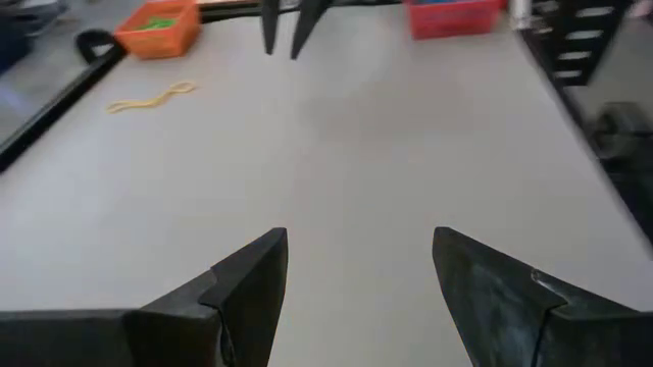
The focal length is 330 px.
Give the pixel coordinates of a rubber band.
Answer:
(151,103)

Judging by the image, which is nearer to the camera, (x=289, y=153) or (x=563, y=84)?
(x=289, y=153)

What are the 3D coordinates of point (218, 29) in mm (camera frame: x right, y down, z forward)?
(-227, -325, 675)

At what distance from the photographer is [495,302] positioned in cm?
7.2

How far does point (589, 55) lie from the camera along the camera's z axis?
648mm

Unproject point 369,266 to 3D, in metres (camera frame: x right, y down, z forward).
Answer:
(0.036, 0.072, 0.298)

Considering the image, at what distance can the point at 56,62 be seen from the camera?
262.2 cm

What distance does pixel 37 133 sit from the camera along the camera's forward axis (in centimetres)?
48.5

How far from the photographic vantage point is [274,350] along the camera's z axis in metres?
0.258

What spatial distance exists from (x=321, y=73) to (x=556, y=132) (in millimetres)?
329

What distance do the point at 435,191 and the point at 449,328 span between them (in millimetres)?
140

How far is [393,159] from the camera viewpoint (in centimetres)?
38.2

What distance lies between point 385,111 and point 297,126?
4.65 inches

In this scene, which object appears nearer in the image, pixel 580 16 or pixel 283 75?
pixel 283 75

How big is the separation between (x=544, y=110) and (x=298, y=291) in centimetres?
37.0

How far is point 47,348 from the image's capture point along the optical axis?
3.7 cm

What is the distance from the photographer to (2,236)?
1.189 ft

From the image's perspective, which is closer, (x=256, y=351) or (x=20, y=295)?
(x=256, y=351)
